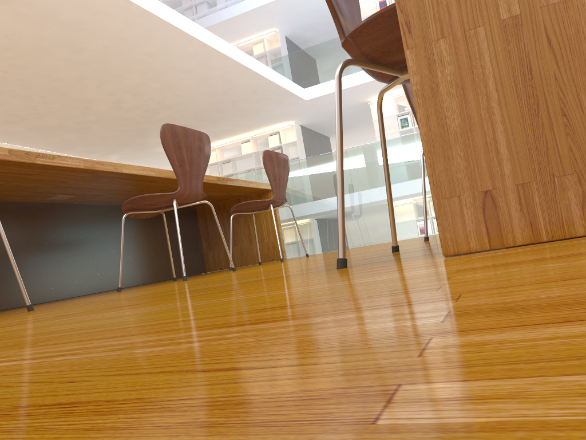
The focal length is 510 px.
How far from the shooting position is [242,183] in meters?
3.56

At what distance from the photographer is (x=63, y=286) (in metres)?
2.91

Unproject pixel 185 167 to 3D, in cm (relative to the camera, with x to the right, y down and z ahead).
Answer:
(-49, -24, 231)

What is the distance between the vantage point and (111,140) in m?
9.98

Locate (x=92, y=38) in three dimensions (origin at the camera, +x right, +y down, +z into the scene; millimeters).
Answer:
(-2464, -2232, 6253)

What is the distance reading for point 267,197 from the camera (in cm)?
401

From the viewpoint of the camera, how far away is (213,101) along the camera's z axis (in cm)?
874

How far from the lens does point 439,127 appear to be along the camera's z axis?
63 cm

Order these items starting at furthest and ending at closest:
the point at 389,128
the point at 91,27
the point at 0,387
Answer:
1. the point at 389,128
2. the point at 91,27
3. the point at 0,387

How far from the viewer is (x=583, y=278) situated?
0.25 m

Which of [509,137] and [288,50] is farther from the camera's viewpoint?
[288,50]

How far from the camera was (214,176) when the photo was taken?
10.6 ft

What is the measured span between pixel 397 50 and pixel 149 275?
3035 mm

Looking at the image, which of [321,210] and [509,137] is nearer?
[509,137]

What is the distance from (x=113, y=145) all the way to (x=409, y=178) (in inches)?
316

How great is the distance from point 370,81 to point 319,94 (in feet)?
3.10

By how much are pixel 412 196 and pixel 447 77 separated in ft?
10.5

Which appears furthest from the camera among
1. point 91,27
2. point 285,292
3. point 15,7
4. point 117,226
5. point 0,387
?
point 91,27

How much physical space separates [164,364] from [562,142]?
0.53m

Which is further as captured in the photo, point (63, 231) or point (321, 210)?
point (321, 210)

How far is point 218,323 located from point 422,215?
11.7 feet

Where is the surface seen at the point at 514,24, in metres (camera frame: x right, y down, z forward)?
(0.26, -0.23, 0.60)

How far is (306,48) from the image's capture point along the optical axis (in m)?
9.38
